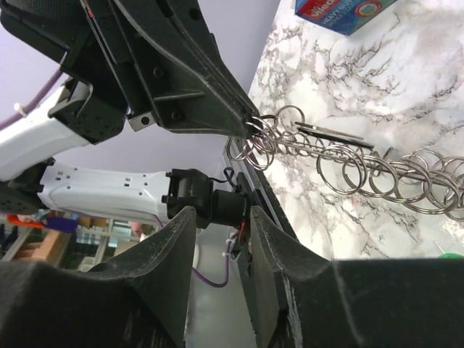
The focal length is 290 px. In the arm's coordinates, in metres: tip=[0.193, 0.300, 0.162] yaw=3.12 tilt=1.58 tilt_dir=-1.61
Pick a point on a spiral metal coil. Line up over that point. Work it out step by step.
Spiral metal coil: pixel (433, 196)
Going straight down, the gripper lands at: (429, 258)
Gap right in the picture ~ 0.027 m
Gap up in the picture ~ 0.032 m
Picture right, in the arm's axes = (cos(yaw), sin(yaw)) = (cos(3.12), sin(3.12)) = (-1.000, 0.022)
Picture up, in the arm's axes = (-sin(yaw), cos(yaw)) = (-0.022, -1.000)
Move = gap right * picture right + gap up * picture up = 0.027 * (-1.000, 0.022) + 0.032 * (-0.022, -1.000) = (-0.028, -0.031) m
New position = tip + move = (0.193, 0.300) + (-0.028, -0.031) = (0.165, 0.269) m
Distance to move = sqrt((-0.028)**2 + (-0.031)**2) = 0.042 m
Lined up to begin with (within 0.02 m)? 0.042 >= 0.02, so no
